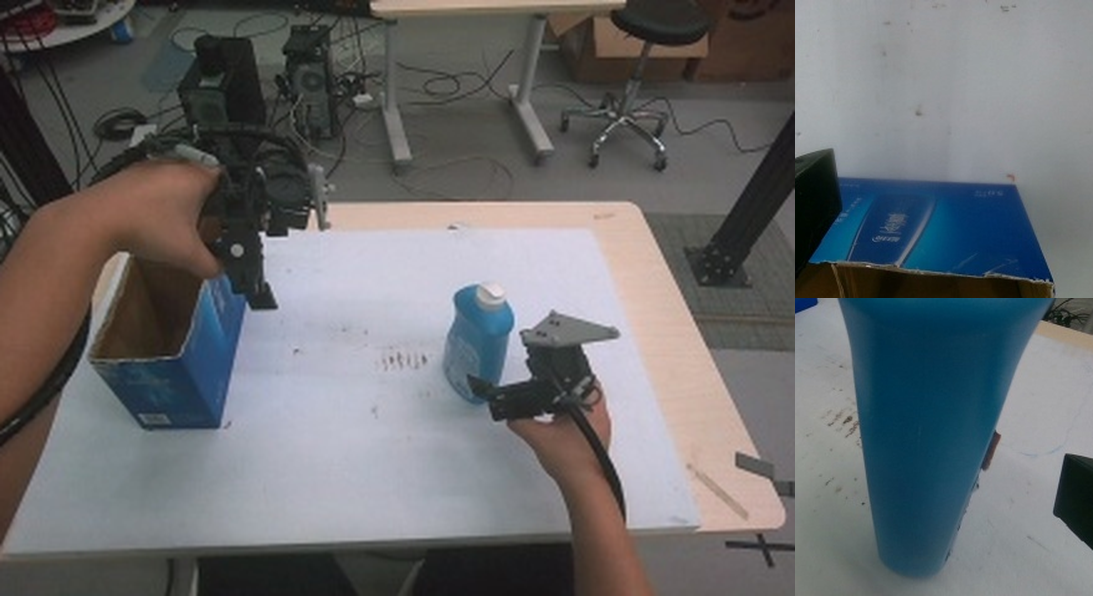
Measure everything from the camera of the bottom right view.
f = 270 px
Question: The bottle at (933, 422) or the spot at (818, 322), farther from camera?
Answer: The spot at (818, 322)

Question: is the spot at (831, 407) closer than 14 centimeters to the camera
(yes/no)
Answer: No

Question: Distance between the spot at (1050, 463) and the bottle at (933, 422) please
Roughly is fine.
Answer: 19 centimeters

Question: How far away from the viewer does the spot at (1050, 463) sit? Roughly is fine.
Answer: 23 centimeters

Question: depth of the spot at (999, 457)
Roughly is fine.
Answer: 23 centimeters

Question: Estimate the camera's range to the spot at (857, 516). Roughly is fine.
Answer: 18 centimeters

